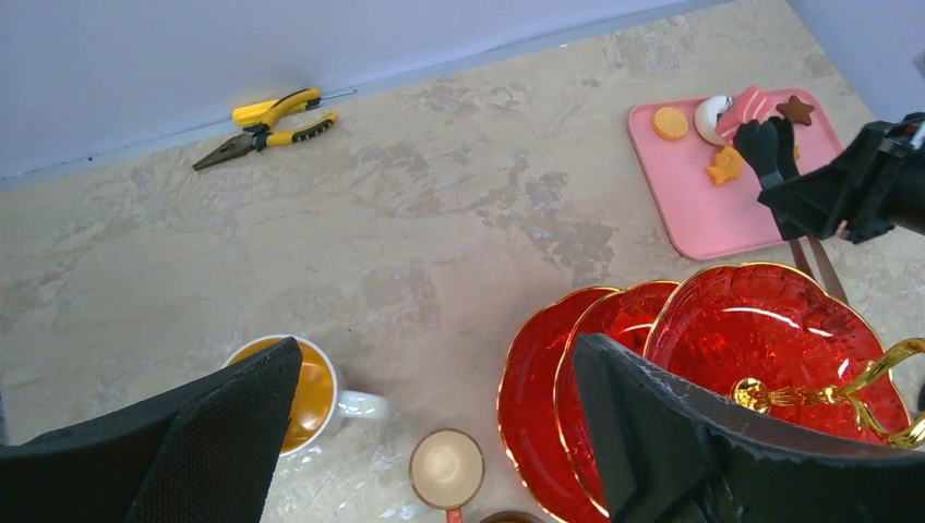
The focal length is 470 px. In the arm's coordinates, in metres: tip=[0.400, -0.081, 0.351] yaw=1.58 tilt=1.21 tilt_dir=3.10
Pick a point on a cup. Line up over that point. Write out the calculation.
Cup: pixel (338, 400)
Spot straight below the gripper: (411, 415)
Gap right in the picture ≈ -0.057 m
Gap up in the picture ≈ 0.002 m
Picture right, in the arm's axes = (cos(yaw), sin(yaw)) = (cos(1.58), sin(1.58)) = (-0.009, 1.000)
Picture up, in the arm's axes = (-sin(yaw), cos(yaw)) = (-1.000, -0.009)
Move = gap right · picture right + gap up · picture up = -0.057 · (-0.009, 1.000) + 0.002 · (-1.000, -0.009) = (-0.001, -0.057) m
New position = tip + move = (0.400, -0.081) + (-0.001, -0.057) = (0.399, -0.138) m
Distance to move = √((-0.001)² + (-0.057)²) = 0.057 m
Lined up before moving (within 0.02 m)? 0.057 ≥ 0.02, so no
